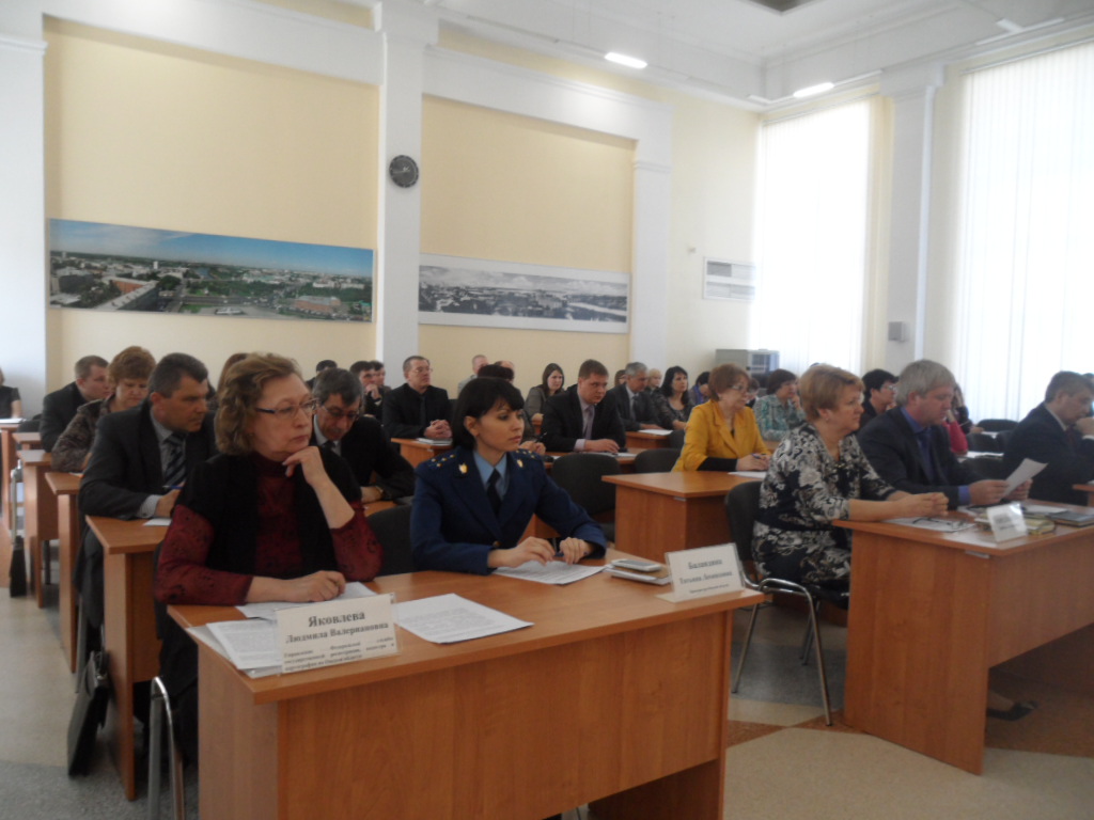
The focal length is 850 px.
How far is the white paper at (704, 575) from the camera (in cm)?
203.9
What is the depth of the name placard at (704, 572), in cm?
203.9
